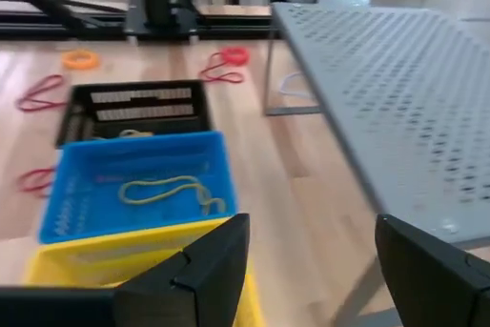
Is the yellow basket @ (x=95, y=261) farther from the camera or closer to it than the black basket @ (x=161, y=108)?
Closer
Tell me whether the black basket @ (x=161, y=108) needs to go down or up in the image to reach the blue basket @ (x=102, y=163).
Down
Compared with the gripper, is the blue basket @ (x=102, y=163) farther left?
Yes
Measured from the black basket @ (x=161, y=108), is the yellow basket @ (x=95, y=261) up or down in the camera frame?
Down
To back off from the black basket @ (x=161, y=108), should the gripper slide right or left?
Right
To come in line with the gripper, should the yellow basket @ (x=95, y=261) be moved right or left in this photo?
Right
